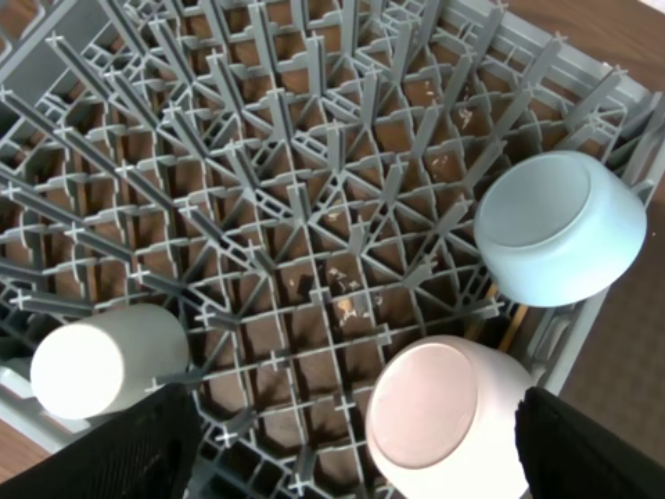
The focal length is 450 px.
What's the distance to the spot at x=658, y=390 from the camera position? [centimeters] Format: JSON
=> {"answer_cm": 36}
Taking depth into account, what's the distance between the spot at x=658, y=390 and the spot at x=657, y=255? [centimeters] Format: JSON
=> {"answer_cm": 12}
Guess how far the spot at x=287, y=69 is from the lens. [centimeters] Format: JSON
=> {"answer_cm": 43}
Say the depth of the spot at x=405, y=149. [centimeters] Format: JSON
=> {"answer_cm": 41}
Is the spot at x=49, y=477 or the spot at x=238, y=305 the nearer one? Format: JSON
=> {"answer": "spot at x=49, y=477"}
Does the spot at x=657, y=255 sit beyond the 30 centimetres mark from the camera? Format: JSON
=> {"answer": true}
